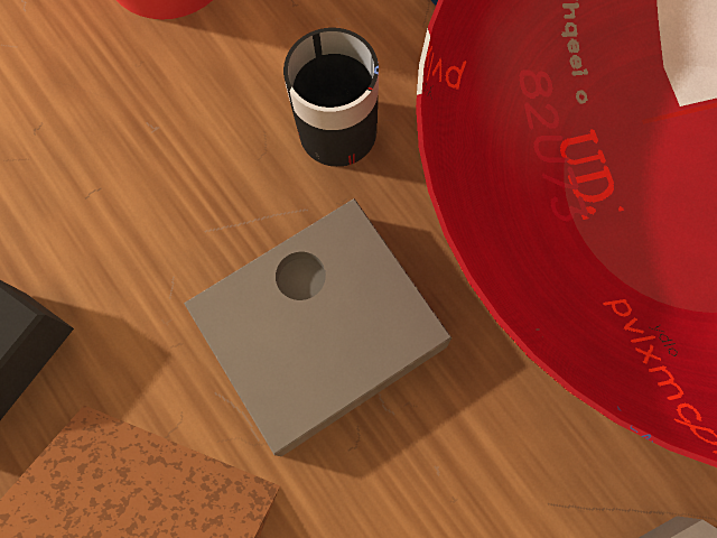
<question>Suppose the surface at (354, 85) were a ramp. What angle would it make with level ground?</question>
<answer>89 degrees.</answer>
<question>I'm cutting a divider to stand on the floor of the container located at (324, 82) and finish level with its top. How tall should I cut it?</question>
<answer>4.3 cm.</answer>
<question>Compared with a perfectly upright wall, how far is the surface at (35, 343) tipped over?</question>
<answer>0 degrees.</answer>
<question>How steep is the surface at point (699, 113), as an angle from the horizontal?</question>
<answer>0 degrees.</answer>
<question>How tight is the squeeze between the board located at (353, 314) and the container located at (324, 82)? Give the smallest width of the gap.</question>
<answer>2.1 cm.</answer>
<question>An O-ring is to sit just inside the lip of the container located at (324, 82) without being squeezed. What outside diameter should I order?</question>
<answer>3.0 cm.</answer>
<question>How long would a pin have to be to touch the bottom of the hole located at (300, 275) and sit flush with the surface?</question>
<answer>0.8 cm.</answer>
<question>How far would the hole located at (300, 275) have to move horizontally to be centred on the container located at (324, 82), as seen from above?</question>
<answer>6.7 cm.</answer>
